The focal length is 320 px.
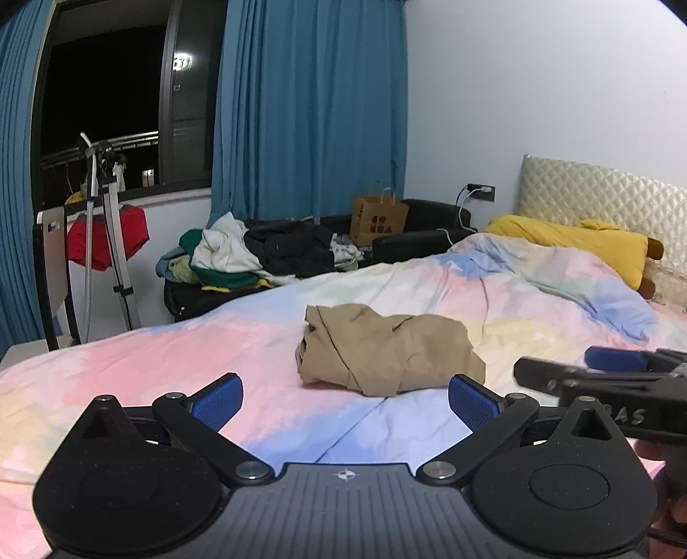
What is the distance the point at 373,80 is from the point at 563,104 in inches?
49.63

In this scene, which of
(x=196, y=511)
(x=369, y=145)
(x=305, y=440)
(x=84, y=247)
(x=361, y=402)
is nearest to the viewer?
(x=196, y=511)

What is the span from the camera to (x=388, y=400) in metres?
0.437

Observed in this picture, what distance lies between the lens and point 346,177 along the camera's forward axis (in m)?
1.996

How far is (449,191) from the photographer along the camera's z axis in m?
1.880

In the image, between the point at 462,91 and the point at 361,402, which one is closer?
the point at 361,402

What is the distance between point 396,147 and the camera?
2081 millimetres

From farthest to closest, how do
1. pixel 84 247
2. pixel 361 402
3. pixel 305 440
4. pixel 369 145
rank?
pixel 369 145, pixel 84 247, pixel 361 402, pixel 305 440

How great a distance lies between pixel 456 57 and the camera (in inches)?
58.42

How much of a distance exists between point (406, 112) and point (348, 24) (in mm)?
770

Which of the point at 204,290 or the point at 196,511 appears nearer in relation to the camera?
the point at 196,511

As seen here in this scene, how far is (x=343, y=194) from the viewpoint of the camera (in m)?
2.026

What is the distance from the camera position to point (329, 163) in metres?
1.905

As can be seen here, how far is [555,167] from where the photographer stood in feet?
3.852

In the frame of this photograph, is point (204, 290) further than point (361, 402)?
Yes

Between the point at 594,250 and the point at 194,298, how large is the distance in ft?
5.360

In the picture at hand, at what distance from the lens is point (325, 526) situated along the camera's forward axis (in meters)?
0.047

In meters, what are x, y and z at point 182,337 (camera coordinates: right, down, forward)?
(-0.313, 0.072, 0.559)

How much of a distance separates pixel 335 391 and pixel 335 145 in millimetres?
1809

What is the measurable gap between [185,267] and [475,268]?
1238mm

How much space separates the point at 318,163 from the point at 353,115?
1.396 feet

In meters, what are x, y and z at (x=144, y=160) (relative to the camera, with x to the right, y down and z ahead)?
(-1.280, -0.885, 1.617)

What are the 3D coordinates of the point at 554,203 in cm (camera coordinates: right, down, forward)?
(97.0, -44.7, 121.9)
